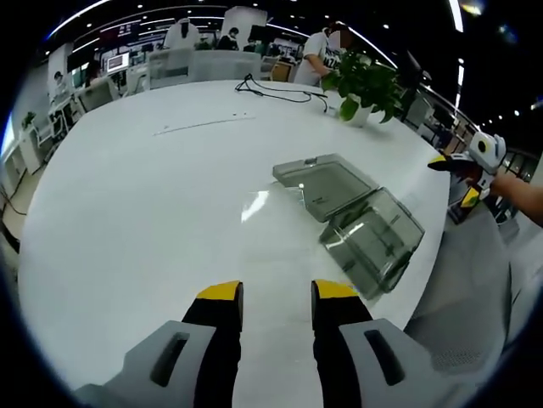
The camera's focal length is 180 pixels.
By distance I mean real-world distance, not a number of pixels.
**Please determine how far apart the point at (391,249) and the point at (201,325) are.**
28.6 cm

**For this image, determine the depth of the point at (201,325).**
6.1 cm

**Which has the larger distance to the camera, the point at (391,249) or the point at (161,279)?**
The point at (391,249)

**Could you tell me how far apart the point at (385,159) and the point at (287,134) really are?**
32.9 cm

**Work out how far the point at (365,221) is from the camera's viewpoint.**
27.1 cm

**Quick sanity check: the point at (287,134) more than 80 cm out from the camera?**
No

